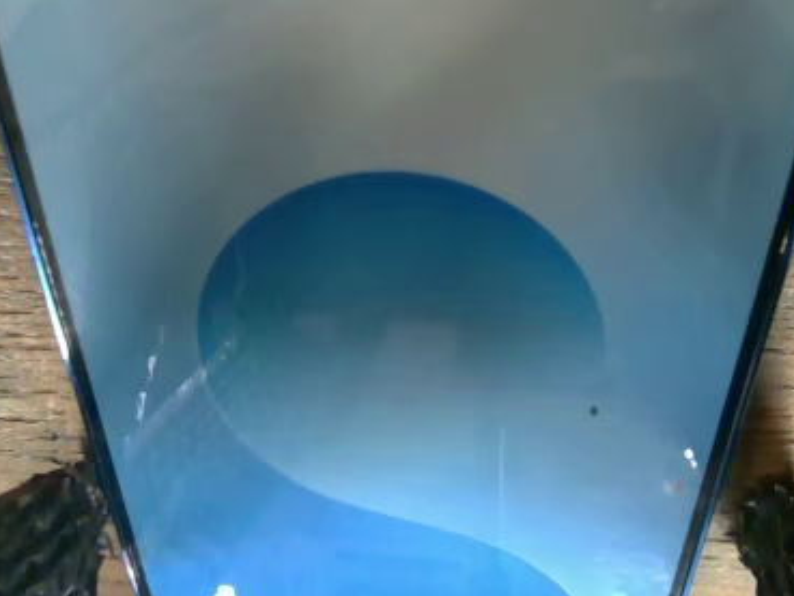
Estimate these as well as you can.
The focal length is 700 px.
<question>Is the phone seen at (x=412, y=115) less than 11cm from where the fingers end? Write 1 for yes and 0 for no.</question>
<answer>1</answer>
